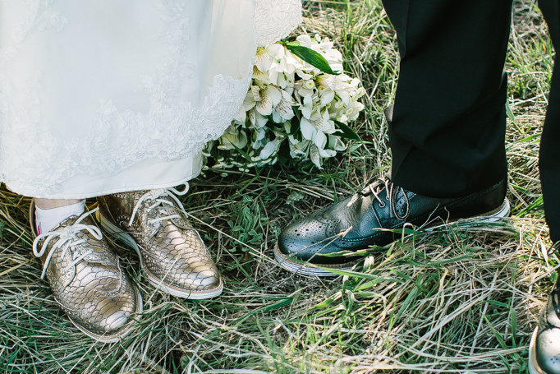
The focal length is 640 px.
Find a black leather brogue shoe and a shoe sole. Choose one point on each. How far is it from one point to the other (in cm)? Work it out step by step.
Black leather brogue shoe: pixel (377, 223), depth ~ 75.9 cm
Shoe sole: pixel (349, 264), depth ~ 75.7 cm
Offset in the image plane ~ 5.8 cm
Depth offset = 75.9 - 75.7 = 0.2 cm
Straight-line distance = sqrt(offset in the image plane**2 + depth offset**2) = sqrt(5.8**2 + 0.2**2) = 5.8 cm
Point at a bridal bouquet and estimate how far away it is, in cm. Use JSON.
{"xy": [291, 108], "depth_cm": 83.3}
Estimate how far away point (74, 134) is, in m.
0.652
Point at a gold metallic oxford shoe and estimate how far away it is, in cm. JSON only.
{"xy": [87, 277], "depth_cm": 70.7}
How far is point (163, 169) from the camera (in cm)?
72.5
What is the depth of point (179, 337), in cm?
68.2
